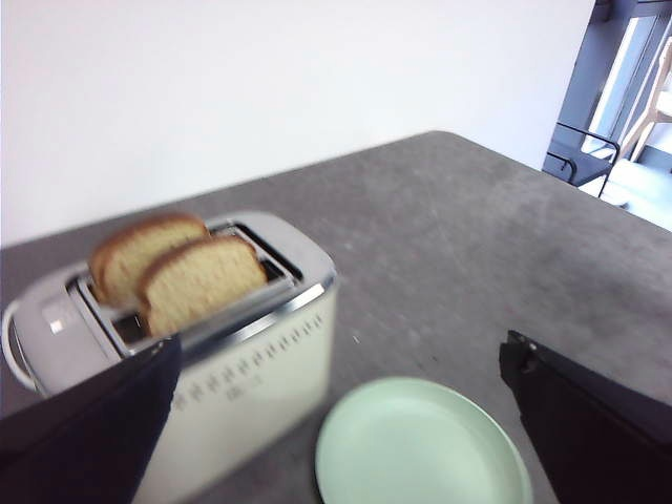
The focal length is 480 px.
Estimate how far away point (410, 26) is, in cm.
101.6
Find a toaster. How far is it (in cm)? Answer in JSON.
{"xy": [257, 357], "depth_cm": 39.1}
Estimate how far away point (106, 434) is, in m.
0.095
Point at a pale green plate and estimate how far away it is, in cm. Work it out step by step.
Position in the image: (404, 440)
Edges: (318, 441), (510, 441)
Size in pixels = 510 - 318 = 192 px
Actual size ≈ 19.9 cm
Distance = focal length * actual size / size in pixels = 480 * 19.9 / 192 = 49.8 cm
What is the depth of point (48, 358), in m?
0.331
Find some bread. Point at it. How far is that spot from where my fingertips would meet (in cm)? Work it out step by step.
Where the fingertips would meet: pixel (343, 348), depth ≈ 13.3 cm
Bread: pixel (206, 273), depth ≈ 37.6 cm
Forward = object depth - fingertip depth = 37.6 - 13.3 = 24.3 cm
Right of the fingertips ≈ -10.8 cm
Down from the fingertips ≈ -1.0 cm
Distance = sqrt(forward^2 + right^2 + down^2) = sqrt(24.3^2 + (-10.8)^2 + (-1.0)^2) = 26.6 cm
